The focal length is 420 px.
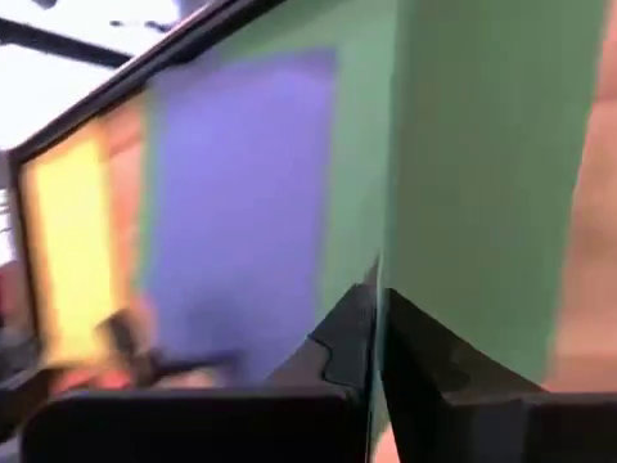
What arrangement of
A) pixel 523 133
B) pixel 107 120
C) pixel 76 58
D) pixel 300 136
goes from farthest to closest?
pixel 76 58, pixel 107 120, pixel 300 136, pixel 523 133

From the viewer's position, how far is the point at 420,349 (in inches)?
2.72

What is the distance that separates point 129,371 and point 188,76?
0.27m

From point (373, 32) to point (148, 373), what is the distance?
1.047ft

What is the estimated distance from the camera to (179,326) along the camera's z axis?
0.44m

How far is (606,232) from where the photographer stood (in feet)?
0.65

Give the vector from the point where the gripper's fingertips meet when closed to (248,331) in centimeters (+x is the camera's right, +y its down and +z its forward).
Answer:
(-7.0, 7.0, 26.5)

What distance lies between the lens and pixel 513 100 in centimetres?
18.5

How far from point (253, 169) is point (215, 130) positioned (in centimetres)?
6.1

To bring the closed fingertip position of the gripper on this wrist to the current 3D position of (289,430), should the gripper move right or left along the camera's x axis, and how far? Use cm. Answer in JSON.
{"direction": "left", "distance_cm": 1.9}

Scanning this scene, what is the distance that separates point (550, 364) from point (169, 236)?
362mm

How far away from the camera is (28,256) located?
2.308 ft

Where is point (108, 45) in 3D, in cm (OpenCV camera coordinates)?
(-61.6, -57.5, 132.1)

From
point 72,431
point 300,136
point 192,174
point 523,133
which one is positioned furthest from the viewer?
point 192,174

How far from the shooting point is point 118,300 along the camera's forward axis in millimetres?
526

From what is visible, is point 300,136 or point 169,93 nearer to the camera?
point 300,136

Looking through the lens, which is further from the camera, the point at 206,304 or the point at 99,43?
the point at 99,43

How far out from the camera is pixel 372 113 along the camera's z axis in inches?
11.00

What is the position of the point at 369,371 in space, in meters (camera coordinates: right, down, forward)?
(0.010, 0.022, 0.064)

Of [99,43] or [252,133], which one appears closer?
[252,133]

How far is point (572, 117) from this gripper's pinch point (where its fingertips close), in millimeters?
166

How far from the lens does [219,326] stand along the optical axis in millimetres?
399

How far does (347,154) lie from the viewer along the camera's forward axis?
11.58 inches

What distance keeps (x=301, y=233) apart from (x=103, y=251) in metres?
0.34

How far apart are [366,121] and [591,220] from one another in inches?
5.86

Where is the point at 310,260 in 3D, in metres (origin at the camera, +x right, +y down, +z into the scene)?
(0.002, 0.022, 0.323)

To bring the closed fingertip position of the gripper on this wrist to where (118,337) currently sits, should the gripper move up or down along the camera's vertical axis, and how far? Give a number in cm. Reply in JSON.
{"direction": "down", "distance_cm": 7.1}
